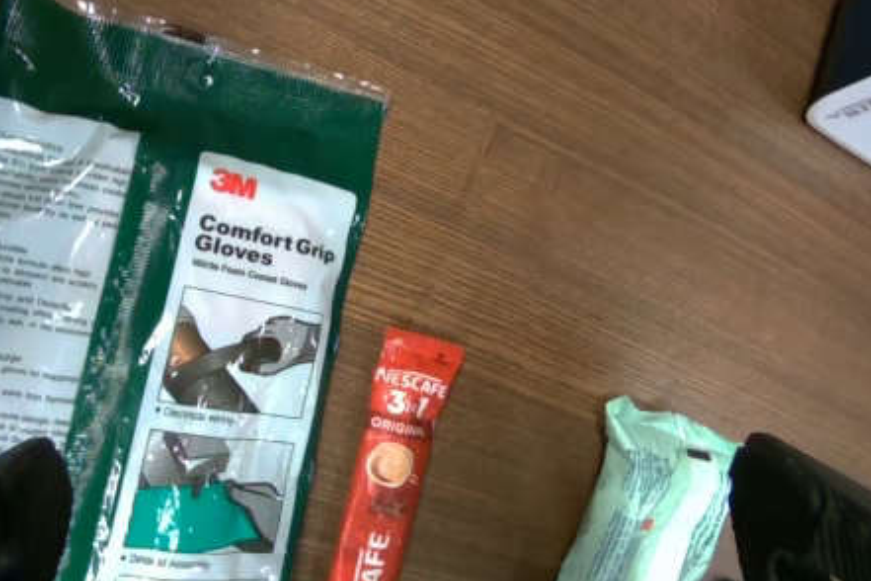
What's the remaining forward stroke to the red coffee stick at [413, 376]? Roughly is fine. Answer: about 13 cm
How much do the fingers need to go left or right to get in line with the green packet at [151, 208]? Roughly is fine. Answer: left 8 cm
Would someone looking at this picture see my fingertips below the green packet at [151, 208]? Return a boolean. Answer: true
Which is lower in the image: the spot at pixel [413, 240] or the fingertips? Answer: the fingertips
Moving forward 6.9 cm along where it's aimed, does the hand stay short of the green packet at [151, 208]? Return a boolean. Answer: true
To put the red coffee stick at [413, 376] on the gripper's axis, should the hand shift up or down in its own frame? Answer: down
